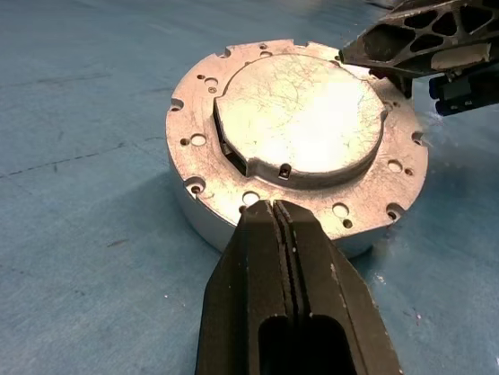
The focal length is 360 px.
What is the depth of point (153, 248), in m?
0.123
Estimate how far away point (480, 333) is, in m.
0.119
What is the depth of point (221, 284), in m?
0.068
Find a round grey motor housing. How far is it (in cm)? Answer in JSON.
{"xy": [223, 215], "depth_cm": 10.7}
